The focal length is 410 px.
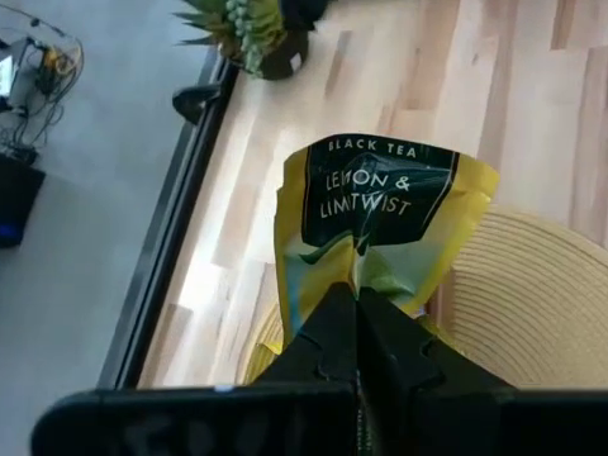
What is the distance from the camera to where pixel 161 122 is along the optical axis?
209.5cm

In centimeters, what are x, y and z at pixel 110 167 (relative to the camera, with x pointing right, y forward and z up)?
(-101.0, 218.9, 31.5)

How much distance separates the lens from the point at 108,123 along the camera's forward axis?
2.33 metres

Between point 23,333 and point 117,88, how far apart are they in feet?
4.64

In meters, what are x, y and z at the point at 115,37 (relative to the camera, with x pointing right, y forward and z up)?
(-1.160, 2.579, 1.178)

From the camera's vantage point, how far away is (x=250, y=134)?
1.622 ft

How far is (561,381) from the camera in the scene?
273mm

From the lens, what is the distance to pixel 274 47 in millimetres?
437

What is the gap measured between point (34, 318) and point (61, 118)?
1.25 meters

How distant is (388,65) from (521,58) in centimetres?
12.7

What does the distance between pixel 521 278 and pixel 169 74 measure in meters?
2.24

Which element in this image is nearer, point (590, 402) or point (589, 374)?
point (590, 402)

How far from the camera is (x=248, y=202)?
465 millimetres

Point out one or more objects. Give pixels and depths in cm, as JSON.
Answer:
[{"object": "yellow-green tea sachet", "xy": [375, 208], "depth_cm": 9.8}]

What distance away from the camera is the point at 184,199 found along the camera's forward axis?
19.47 inches

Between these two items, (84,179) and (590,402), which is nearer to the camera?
(590,402)

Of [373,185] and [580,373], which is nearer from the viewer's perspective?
[373,185]

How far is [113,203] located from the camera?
2.08m
